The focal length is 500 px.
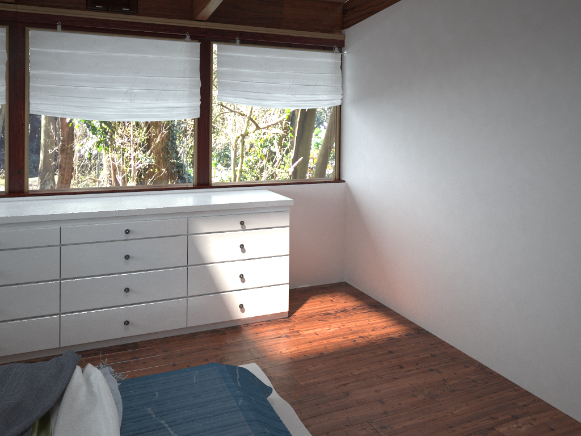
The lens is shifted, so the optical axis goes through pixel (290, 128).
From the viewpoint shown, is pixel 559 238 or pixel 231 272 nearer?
pixel 559 238

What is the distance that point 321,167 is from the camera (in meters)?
4.54

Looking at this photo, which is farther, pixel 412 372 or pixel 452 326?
pixel 452 326

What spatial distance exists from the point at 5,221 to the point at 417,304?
109 inches

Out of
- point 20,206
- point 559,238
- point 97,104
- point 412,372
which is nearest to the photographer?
point 559,238

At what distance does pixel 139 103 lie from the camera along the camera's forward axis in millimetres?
3772

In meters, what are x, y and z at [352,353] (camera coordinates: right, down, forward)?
(0.39, 1.42, 3.12)

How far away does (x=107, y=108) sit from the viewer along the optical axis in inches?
146

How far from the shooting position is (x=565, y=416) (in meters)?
2.48

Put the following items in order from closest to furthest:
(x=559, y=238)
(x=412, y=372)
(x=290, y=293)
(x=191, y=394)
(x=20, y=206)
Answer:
(x=191, y=394) → (x=559, y=238) → (x=412, y=372) → (x=20, y=206) → (x=290, y=293)

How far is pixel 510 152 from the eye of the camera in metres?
2.82

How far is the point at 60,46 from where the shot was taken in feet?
11.7

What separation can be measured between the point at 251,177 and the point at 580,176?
2553mm

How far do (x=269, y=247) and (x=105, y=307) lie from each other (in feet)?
3.76

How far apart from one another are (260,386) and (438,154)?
1.84 meters

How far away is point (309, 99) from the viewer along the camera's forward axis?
4.35 m

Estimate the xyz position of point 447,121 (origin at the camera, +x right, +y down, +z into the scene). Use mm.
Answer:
(1047, -42, 3292)

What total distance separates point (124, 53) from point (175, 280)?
1.72m

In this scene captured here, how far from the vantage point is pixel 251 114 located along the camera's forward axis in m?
4.26

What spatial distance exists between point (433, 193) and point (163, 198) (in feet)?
6.31

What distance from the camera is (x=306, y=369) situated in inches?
115

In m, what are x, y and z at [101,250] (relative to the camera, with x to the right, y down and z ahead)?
(-1.19, 0.77, 3.11)
